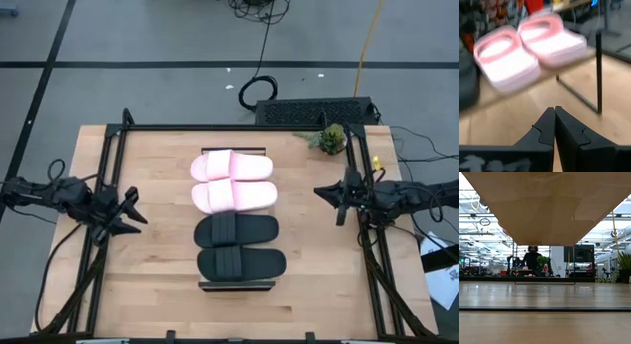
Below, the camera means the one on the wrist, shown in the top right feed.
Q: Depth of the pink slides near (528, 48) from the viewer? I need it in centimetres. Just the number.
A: 29.5
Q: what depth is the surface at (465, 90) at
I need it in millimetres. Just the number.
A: 231
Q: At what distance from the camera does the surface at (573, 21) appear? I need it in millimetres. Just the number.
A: 2886
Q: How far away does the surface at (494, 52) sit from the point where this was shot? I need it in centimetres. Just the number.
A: 30.2
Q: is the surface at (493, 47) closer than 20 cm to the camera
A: no
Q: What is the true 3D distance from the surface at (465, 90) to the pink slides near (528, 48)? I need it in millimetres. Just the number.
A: 135
